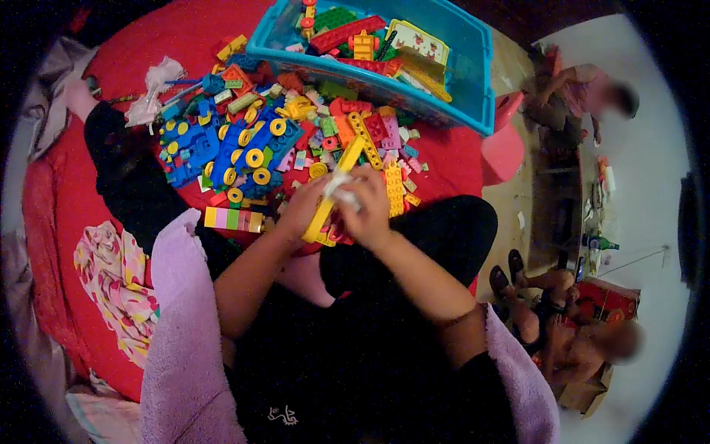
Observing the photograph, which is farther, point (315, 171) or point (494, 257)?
point (494, 257)

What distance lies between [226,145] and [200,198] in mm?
113

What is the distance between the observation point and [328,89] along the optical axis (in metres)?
0.335

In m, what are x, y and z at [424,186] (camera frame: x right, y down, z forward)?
(0.159, -0.094, 0.458)

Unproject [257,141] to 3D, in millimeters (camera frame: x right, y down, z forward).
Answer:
(-142, -139, 314)

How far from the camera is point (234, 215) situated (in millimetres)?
329

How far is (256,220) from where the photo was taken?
13.48 inches

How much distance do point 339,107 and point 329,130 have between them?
0.148 feet

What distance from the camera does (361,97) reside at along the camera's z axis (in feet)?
1.168

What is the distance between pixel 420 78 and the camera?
0.392m

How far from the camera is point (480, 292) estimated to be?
4.412 ft

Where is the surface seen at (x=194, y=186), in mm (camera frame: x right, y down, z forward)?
(-283, -81, 342)

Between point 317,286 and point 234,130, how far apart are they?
1.009ft

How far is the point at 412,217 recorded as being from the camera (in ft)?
1.477

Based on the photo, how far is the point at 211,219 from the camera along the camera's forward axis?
313mm

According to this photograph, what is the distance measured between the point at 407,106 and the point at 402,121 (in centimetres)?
4.9

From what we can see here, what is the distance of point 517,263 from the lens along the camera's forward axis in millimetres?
1349

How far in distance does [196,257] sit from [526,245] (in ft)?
6.301

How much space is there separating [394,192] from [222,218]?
0.303m
